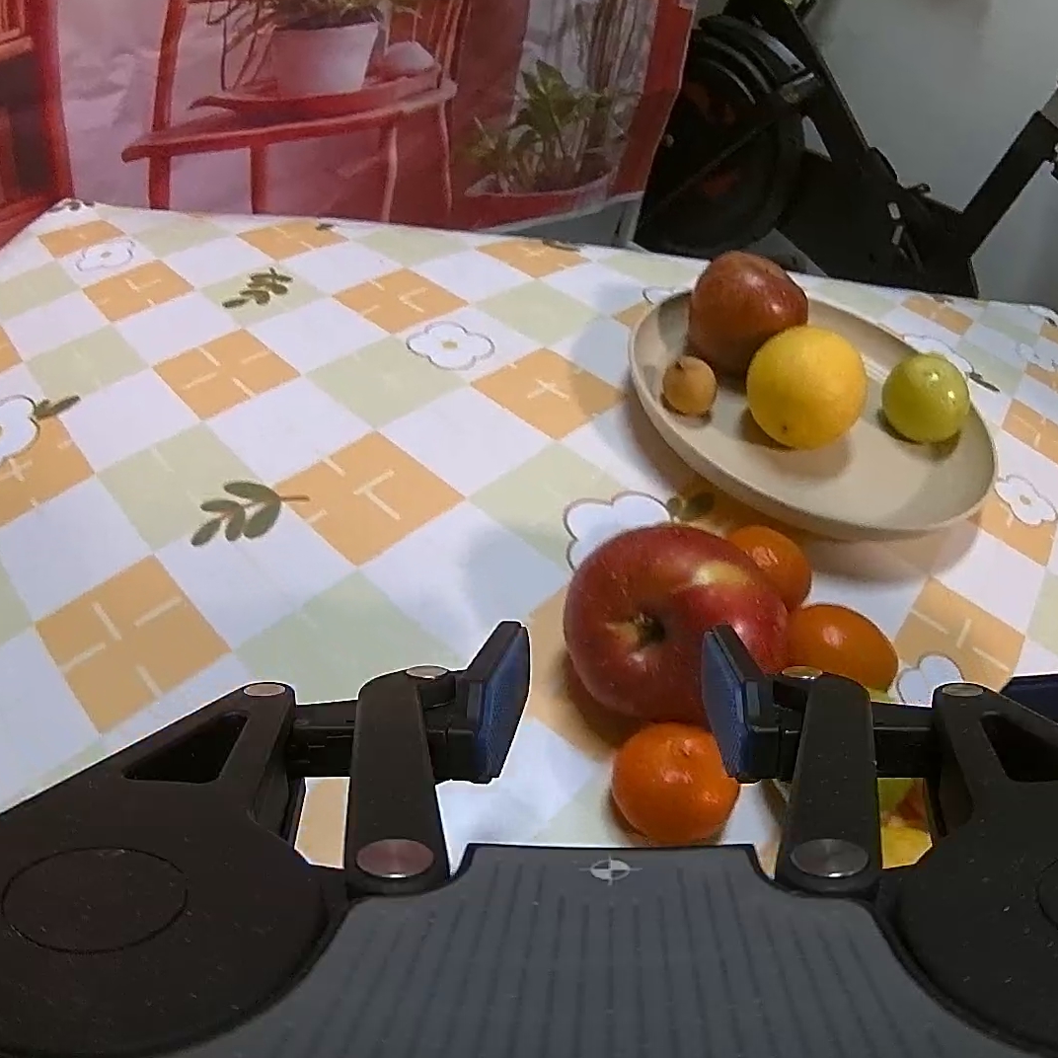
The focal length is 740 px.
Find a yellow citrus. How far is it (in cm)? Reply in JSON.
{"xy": [804, 376], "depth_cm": 31.7}
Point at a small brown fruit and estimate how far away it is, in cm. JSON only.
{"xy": [689, 381], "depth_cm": 34.2}
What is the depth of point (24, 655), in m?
0.186
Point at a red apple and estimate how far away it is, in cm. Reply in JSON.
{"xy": [645, 599], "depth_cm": 20.4}
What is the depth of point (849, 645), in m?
0.231
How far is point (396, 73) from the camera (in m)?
0.800
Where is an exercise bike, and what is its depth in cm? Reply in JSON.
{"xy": [733, 176], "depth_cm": 134.3}
